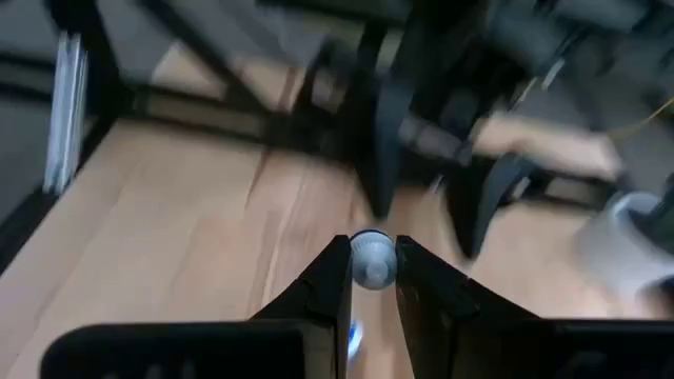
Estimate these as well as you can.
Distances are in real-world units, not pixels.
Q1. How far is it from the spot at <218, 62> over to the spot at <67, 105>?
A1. My estimate is 16.3 cm.

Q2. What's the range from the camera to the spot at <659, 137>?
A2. I'd say 219.0 cm.

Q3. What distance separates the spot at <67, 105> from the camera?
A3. 35.3 cm or so.

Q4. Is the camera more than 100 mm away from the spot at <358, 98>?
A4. yes

